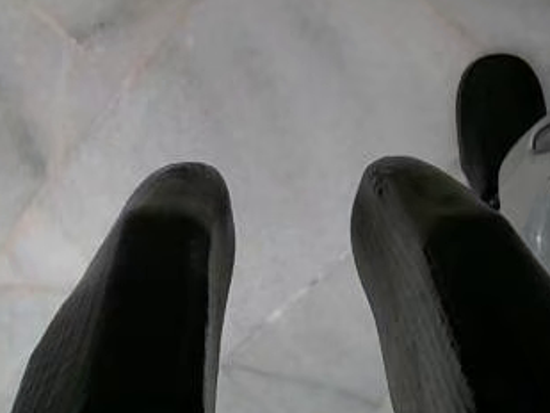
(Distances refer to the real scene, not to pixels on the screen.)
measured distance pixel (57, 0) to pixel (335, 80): 27.6cm.
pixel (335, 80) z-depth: 64.2cm.
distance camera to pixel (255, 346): 70.3cm.
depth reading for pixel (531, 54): 61.1cm.
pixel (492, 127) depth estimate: 61.0cm.
